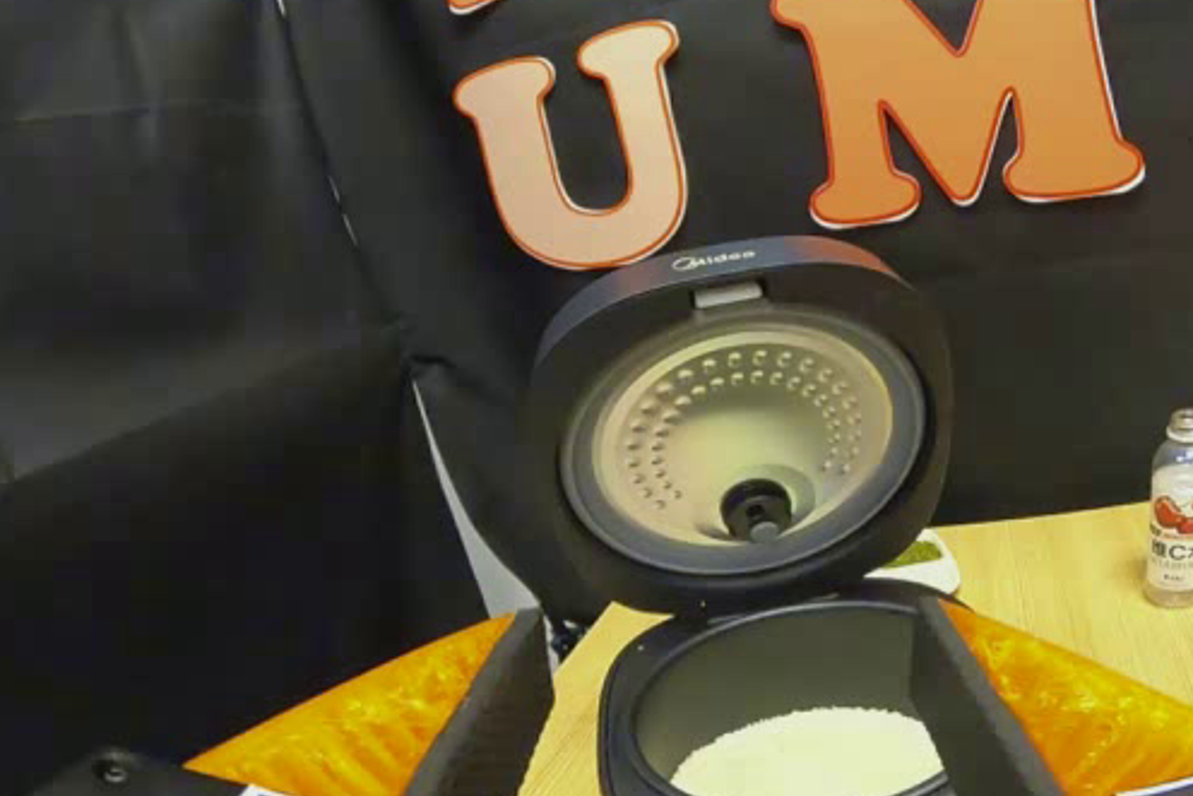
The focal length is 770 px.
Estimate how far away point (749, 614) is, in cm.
46.5
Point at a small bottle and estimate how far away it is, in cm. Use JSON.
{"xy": [1182, 491], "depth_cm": 54.0}
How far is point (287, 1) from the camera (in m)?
1.012
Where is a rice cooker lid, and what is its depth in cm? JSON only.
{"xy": [744, 359], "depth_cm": 39.3}
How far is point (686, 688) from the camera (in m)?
0.430
